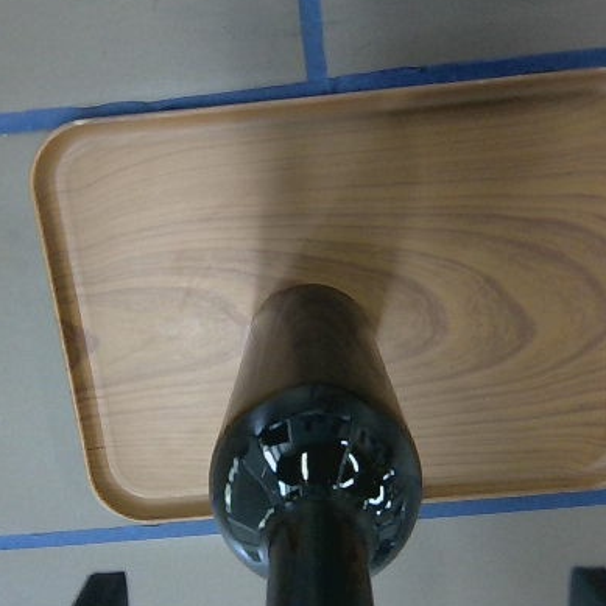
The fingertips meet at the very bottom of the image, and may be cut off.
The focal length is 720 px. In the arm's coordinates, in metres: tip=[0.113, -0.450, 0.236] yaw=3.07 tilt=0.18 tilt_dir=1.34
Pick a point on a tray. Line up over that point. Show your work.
Tray: at (482, 212)
Going straight down, the gripper lands at: (334, 458)
Offset right in the image ≈ 0.080 m
Offset up in the image ≈ 0.052 m
Image right, in the arm's axes = (cos(yaw), sin(yaw)) = (cos(3.07), sin(3.07)) = (-0.997, 0.072)
Image up, in the arm's axes = (-sin(yaw), cos(yaw)) = (-0.072, -0.997)
Move = offset right × image right + offset up × image up = 0.080 × (-0.997, 0.072) + 0.052 × (-0.072, -0.997) = (-0.084, -0.046) m
New position = tip + move = (0.113, -0.450) + (-0.084, -0.046) = (0.029, -0.496) m
Distance to move = √((-0.084)² + (-0.046)²) = 0.096 m
Lined up before the move (within 0.02 m)? 0.096 ≥ 0.02, so no
